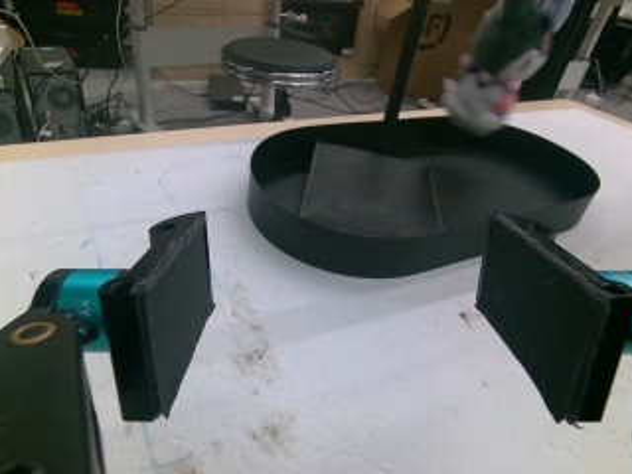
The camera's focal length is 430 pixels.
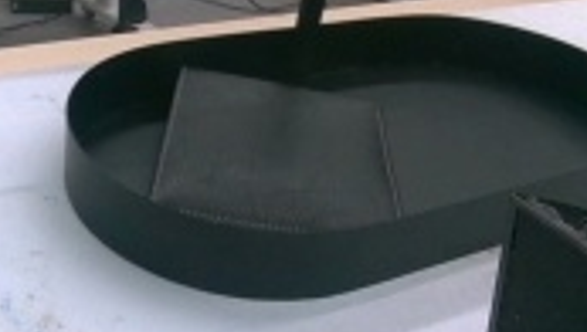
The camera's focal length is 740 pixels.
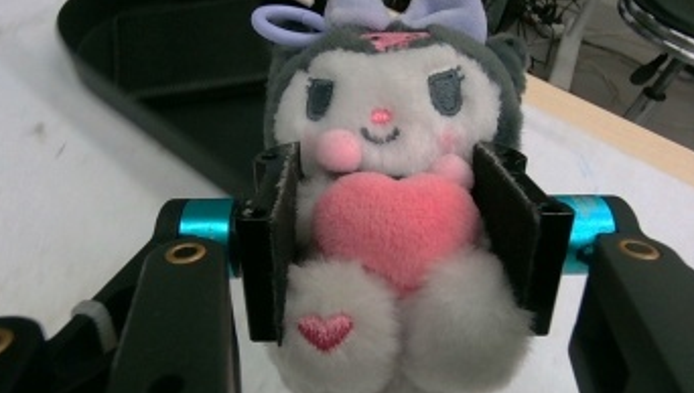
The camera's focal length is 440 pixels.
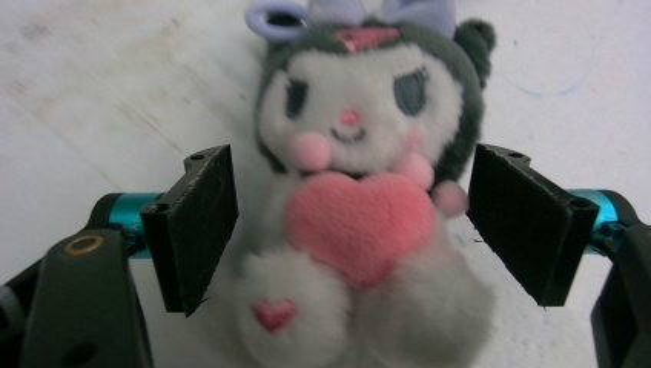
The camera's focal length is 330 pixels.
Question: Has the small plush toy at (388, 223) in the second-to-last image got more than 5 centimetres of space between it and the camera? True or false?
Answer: True

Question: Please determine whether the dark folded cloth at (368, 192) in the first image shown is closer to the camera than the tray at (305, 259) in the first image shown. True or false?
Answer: False

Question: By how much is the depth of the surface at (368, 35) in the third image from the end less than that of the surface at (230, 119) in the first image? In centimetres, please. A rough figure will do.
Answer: 163 centimetres

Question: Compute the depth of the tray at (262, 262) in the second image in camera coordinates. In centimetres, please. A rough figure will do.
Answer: 25 centimetres

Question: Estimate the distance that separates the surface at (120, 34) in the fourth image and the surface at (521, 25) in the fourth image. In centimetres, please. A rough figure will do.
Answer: 21 centimetres

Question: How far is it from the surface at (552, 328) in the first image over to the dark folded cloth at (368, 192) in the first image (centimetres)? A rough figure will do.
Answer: 24 centimetres

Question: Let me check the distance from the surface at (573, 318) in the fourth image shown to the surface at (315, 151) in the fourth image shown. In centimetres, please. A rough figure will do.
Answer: 11 centimetres

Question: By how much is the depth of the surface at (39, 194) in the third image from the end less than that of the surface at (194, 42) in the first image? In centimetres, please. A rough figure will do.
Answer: 140 centimetres

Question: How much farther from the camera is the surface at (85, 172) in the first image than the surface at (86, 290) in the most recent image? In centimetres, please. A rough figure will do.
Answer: 26 centimetres

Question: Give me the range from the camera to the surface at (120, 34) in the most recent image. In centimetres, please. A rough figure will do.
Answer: 14 centimetres

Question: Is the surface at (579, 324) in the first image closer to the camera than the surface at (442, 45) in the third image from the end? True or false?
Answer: True

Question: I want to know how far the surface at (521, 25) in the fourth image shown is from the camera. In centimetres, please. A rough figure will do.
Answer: 19 centimetres

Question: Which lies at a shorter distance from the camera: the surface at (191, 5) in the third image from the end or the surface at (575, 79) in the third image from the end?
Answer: The surface at (575, 79) in the third image from the end

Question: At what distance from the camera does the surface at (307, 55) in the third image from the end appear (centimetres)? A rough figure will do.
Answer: 40 centimetres

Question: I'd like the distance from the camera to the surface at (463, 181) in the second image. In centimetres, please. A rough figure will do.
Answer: 35 centimetres

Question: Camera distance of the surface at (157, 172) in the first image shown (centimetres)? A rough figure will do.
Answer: 32 centimetres

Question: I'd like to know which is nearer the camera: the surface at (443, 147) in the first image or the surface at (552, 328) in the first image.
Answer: The surface at (552, 328) in the first image

